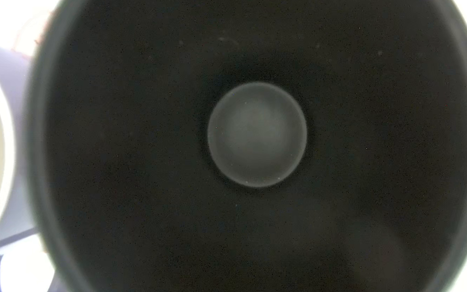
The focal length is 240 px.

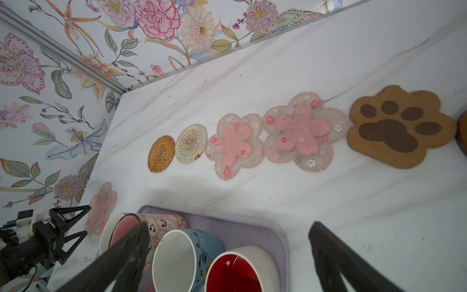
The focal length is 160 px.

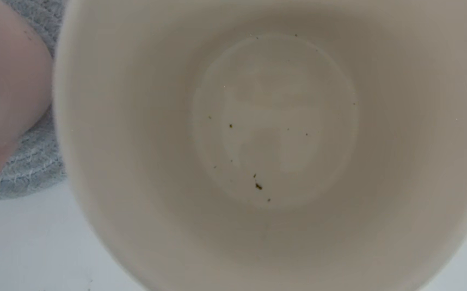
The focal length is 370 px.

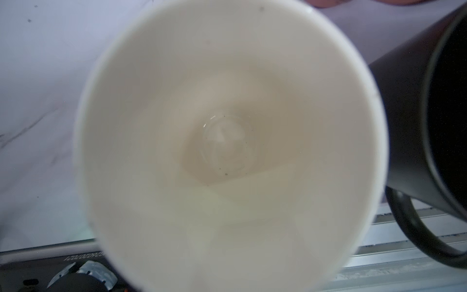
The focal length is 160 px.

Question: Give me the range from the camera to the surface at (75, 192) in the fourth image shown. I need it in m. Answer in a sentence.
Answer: The scene depth at the surface at (75, 192) in the fourth image shown is 0.166 m.

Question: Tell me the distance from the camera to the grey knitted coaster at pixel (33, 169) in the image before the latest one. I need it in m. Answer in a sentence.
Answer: Along the camera's viewing axis, the grey knitted coaster at pixel (33, 169) in the image before the latest one is 0.209 m out.

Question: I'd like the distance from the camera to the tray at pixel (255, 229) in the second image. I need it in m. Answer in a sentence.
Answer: In camera coordinates, the tray at pixel (255, 229) in the second image has a depth of 0.286 m.

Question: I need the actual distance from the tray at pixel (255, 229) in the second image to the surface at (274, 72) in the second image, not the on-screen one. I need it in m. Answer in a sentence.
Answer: The actual distance between the tray at pixel (255, 229) in the second image and the surface at (274, 72) in the second image is close to 0.326 m.

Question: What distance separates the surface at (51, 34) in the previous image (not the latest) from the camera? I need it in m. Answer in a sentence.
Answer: Along the camera's viewing axis, the surface at (51, 34) in the previous image (not the latest) is 0.208 m out.

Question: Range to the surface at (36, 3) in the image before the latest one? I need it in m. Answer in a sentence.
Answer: From where the picture was taken, the surface at (36, 3) in the image before the latest one is about 0.211 m away.

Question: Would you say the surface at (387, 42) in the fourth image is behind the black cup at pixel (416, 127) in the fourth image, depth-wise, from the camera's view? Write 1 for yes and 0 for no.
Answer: 1

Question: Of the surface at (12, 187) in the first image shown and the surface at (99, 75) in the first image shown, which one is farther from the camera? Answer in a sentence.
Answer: Between the surface at (99, 75) in the first image shown and the surface at (12, 187) in the first image shown, the more distant from the lens is the surface at (12, 187) in the first image shown.

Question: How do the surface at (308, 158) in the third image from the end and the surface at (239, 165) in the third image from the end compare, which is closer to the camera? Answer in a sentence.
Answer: Between the surface at (308, 158) in the third image from the end and the surface at (239, 165) in the third image from the end, the one closer to the camera is the surface at (308, 158) in the third image from the end.

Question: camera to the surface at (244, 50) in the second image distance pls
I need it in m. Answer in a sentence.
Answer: The surface at (244, 50) in the second image is at a depth of 0.482 m.

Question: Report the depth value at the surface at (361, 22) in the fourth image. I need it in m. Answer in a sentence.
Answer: In camera coordinates, the surface at (361, 22) in the fourth image has a depth of 0.154 m.

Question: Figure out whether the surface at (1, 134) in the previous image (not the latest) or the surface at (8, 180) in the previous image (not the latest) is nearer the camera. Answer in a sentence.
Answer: Between the surface at (8, 180) in the previous image (not the latest) and the surface at (1, 134) in the previous image (not the latest), the one closer to the camera is the surface at (1, 134) in the previous image (not the latest).

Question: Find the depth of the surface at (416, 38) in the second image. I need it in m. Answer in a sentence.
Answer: Relative to the camera, the surface at (416, 38) in the second image sits at a depth of 0.280 m.

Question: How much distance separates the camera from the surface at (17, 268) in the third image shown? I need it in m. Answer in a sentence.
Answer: The range from the camera to the surface at (17, 268) in the third image shown is 0.216 m.

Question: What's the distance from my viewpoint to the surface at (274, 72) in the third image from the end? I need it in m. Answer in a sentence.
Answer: The camera sees the surface at (274, 72) in the third image from the end at a depth of 0.398 m.

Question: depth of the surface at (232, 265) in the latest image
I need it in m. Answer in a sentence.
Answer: The surface at (232, 265) in the latest image lies at roughly 0.066 m from the camera.

